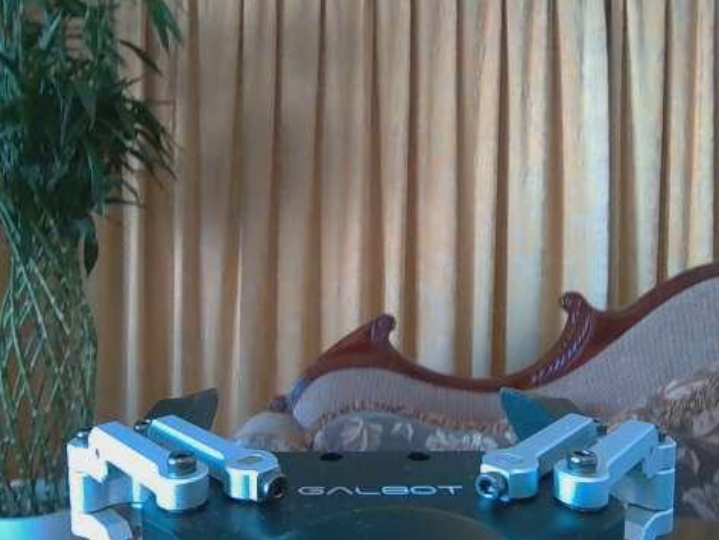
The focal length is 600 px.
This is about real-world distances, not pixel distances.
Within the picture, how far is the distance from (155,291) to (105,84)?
3.008 ft

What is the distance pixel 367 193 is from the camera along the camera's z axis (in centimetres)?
236.9

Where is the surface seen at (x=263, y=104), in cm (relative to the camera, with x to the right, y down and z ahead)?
(-38.6, -66.6, 238.2)

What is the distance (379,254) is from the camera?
2.383 m

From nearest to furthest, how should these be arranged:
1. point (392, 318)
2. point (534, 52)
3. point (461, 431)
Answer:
1. point (461, 431)
2. point (392, 318)
3. point (534, 52)

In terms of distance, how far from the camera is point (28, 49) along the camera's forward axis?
1.597m

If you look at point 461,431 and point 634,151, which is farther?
point 634,151

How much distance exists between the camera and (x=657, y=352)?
1.728 m

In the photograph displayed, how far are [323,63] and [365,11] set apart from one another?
26.1 cm

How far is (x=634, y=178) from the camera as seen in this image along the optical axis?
2.325m

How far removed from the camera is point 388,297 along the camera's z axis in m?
2.373

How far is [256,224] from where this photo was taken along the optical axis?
7.874 feet

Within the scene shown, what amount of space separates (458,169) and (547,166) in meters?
0.337

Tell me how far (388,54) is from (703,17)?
1195mm

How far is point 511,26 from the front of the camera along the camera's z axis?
91.41 inches

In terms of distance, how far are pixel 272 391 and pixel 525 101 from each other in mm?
1505

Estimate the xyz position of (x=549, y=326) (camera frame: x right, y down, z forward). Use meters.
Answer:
(0.722, 0.214, 2.319)

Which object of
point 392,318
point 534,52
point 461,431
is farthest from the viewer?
point 534,52

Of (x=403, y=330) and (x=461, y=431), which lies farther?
(x=403, y=330)

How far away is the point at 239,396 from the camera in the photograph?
2.417m

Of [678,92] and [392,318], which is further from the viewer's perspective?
[678,92]

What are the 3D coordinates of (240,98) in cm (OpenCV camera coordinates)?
(-47.9, -69.3, 238.6)

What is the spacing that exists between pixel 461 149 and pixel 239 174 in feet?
2.903
